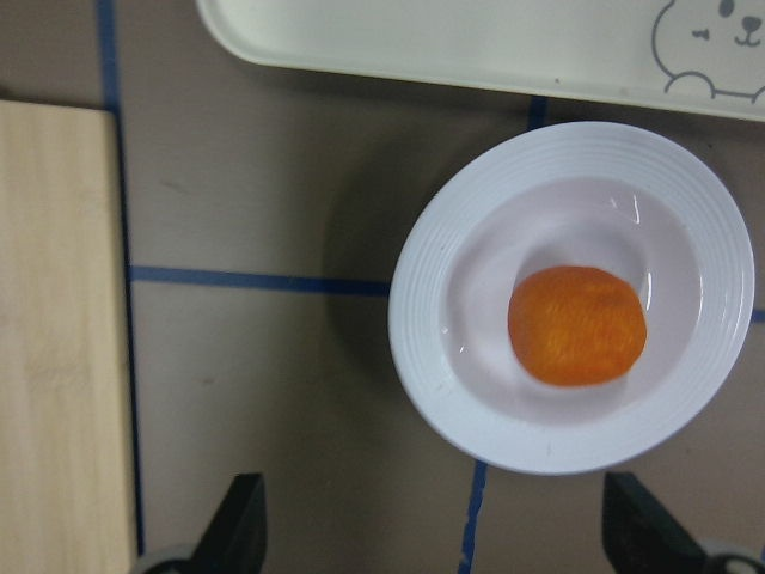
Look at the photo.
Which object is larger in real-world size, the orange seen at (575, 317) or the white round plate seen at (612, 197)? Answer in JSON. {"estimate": "white round plate"}
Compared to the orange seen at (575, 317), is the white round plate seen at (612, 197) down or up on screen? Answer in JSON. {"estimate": "up"}
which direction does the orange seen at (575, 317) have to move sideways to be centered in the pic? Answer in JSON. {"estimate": "left"}
